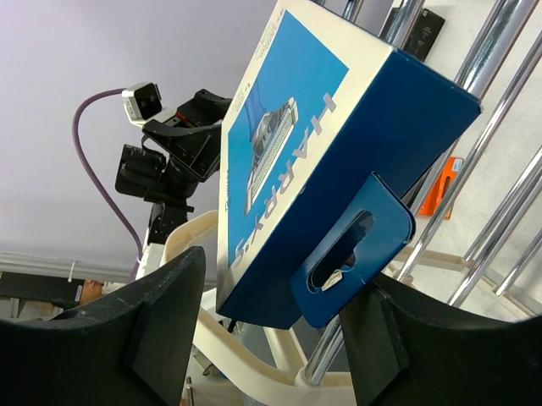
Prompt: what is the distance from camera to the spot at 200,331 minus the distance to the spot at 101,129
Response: -55.2 centimeters

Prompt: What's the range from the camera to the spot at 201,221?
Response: 28.1 centimeters

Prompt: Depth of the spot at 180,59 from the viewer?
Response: 70.9 centimeters

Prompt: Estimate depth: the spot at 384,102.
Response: 8.3 centimeters

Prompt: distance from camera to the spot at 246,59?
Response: 74.8 centimeters

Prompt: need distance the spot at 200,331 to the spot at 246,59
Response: 69.4 centimeters

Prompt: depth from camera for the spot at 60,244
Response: 81.6 centimeters

